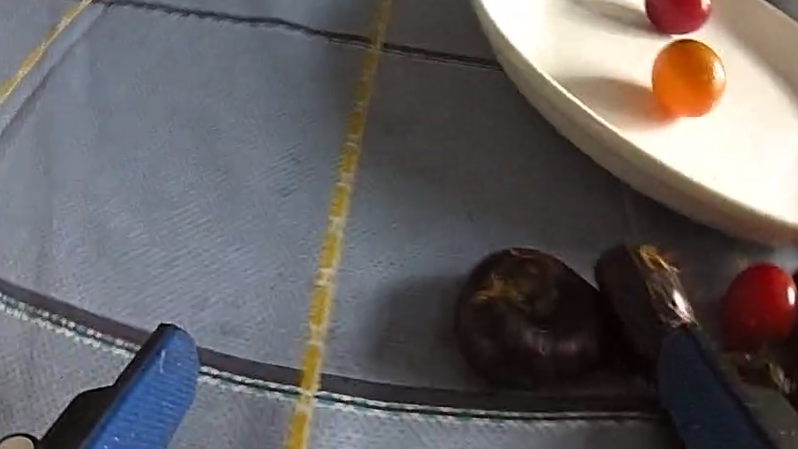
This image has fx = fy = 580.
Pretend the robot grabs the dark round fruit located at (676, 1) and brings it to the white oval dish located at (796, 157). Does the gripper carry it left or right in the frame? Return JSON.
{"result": "right"}

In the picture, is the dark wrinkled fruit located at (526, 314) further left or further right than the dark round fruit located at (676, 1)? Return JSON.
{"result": "left"}

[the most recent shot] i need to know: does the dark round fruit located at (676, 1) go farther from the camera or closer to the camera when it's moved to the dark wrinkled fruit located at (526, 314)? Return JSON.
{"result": "closer"}

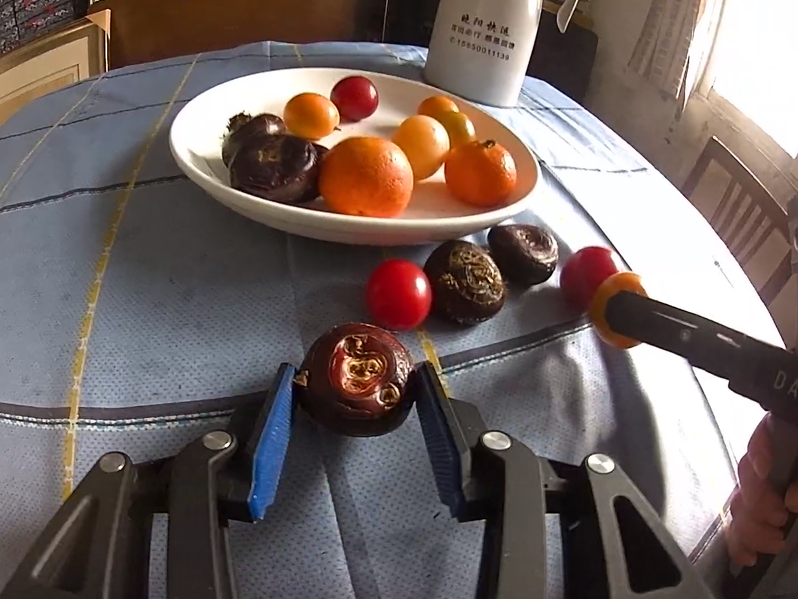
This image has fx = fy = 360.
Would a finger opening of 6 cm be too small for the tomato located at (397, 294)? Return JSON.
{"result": false}

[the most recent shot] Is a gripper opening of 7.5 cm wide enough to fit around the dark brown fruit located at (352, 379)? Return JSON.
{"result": true}

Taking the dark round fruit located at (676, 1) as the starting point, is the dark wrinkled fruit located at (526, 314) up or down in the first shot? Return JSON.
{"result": "down"}

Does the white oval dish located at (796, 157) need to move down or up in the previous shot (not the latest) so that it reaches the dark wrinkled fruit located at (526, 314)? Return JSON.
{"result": "down"}

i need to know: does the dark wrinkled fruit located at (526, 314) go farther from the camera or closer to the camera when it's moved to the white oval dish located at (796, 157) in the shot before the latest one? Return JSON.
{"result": "farther"}

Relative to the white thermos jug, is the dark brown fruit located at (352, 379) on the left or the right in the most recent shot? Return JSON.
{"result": "left"}

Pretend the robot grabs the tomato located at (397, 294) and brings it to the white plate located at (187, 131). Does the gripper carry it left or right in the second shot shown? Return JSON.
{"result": "left"}

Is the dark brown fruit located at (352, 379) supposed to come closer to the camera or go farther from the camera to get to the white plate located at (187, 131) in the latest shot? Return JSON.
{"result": "farther"}

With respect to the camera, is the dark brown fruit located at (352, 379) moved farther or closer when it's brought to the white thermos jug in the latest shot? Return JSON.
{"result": "farther"}

